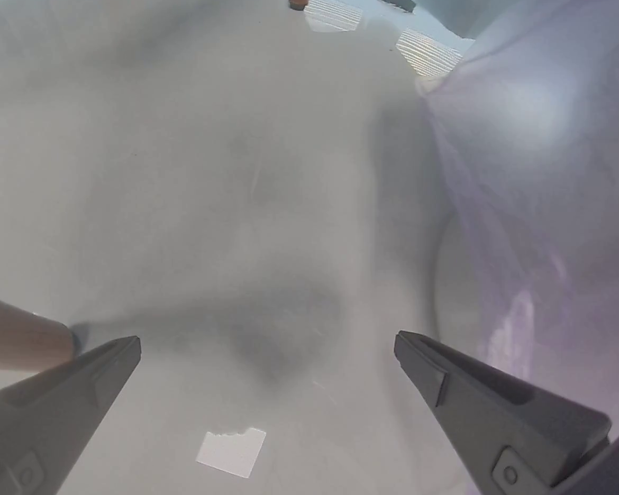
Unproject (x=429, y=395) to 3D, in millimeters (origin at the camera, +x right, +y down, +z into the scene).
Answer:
(41, 50, 87)

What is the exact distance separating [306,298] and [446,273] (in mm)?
106

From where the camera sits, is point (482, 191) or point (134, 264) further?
point (482, 191)

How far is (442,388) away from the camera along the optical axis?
0.080 m

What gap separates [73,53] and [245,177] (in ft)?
0.818

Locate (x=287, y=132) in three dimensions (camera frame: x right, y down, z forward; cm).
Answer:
(-1.5, -8.9, 20.1)

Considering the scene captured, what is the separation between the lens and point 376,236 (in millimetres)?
190

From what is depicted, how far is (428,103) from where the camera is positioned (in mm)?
259

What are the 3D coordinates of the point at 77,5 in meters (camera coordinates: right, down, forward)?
(-0.308, -0.326, 0.196)

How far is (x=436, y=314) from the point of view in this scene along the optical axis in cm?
18.2

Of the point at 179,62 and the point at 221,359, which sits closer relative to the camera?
the point at 221,359

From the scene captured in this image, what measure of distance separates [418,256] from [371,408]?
0.103 metres

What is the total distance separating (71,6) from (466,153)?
532 mm

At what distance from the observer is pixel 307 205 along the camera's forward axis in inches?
7.27

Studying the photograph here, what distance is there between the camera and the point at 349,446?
5.68 inches

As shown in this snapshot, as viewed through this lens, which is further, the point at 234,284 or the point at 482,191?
the point at 482,191

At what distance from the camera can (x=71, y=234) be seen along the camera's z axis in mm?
134

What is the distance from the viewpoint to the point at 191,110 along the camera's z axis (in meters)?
0.186

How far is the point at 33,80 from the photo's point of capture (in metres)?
0.152

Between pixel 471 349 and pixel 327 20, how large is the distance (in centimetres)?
38.0

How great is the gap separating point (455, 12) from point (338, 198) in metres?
0.321
